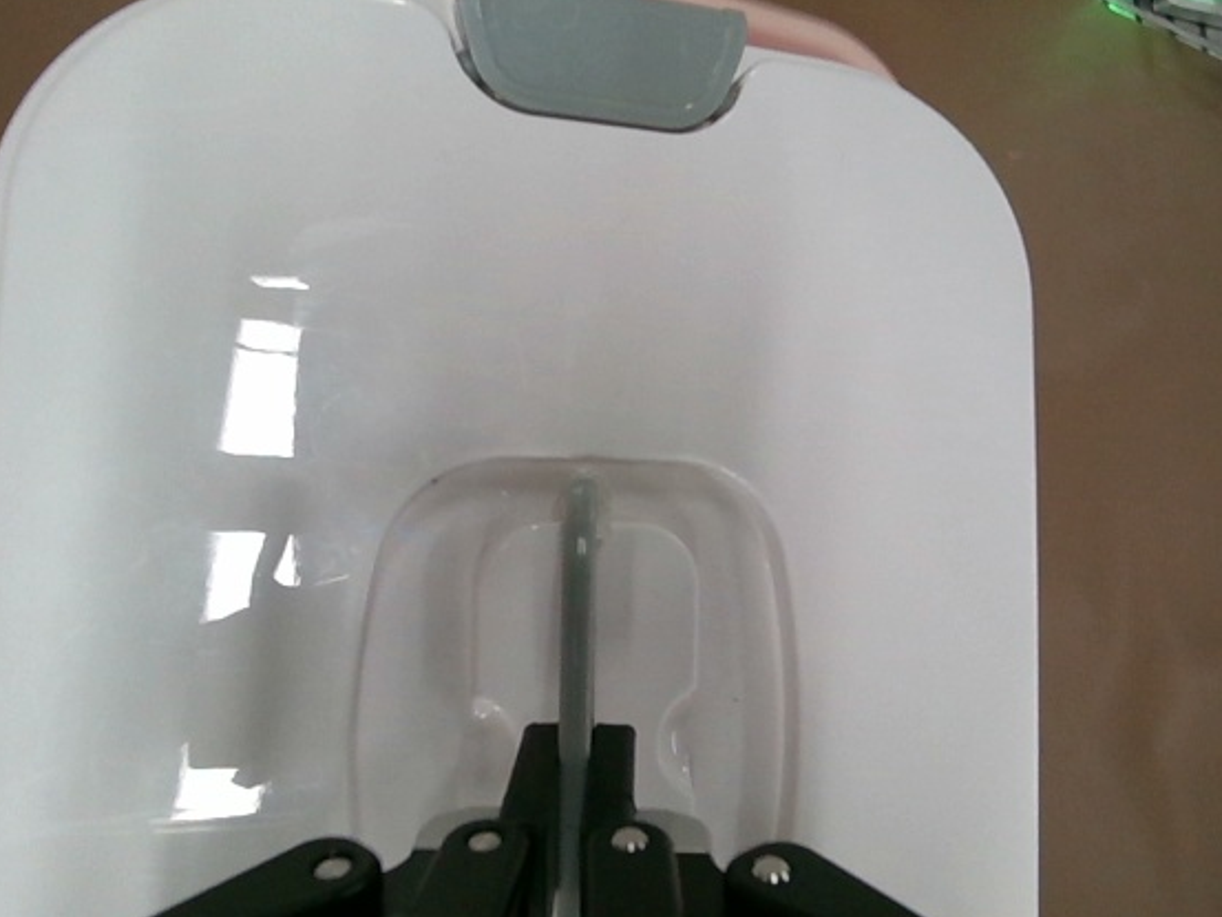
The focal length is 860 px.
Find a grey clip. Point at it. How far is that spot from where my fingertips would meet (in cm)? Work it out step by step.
Where the fingertips would meet: at (576, 777), depth ≈ 16.4 cm
Grey clip: at (575, 51), depth ≈ 17.4 cm
Forward = object depth - fingertip depth = 17.4 - 16.4 = 1.0 cm
Right of the fingertips ≈ -0.1 cm
Down from the fingertips ≈ -14.4 cm
Distance = sqrt(forward^2 + right^2 + down^2) = sqrt(1.0^2 + (-0.1)^2 + (-14.4)^2) = 14.4 cm
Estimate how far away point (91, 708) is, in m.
0.157
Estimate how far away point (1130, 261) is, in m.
0.663
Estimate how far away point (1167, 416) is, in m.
0.656
